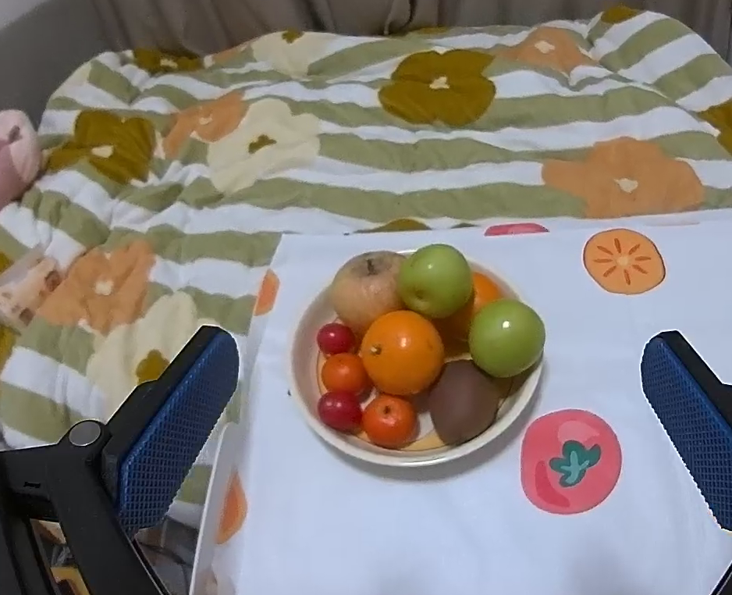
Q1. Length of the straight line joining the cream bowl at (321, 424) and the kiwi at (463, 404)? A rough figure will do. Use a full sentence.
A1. The real-world distance between the cream bowl at (321, 424) and the kiwi at (463, 404) is approximately 102 mm.

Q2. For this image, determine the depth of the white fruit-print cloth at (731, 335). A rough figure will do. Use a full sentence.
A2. In this image, the depth of the white fruit-print cloth at (731, 335) is roughly 336 mm.

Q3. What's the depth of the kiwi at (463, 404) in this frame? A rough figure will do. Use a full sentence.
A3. Seen from the camera, the kiwi at (463, 404) lies at a depth of 322 mm.

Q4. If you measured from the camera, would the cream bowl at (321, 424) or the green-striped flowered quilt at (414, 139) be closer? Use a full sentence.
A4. Out of the cream bowl at (321, 424) and the green-striped flowered quilt at (414, 139), closest to the camera is the cream bowl.

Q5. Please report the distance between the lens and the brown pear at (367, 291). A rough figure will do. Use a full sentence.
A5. The camera depth at the brown pear at (367, 291) is 364 mm.

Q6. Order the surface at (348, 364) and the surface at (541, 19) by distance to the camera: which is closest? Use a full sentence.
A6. The nearer to the camera, of the surface at (348, 364) and the surface at (541, 19), is the surface at (348, 364).

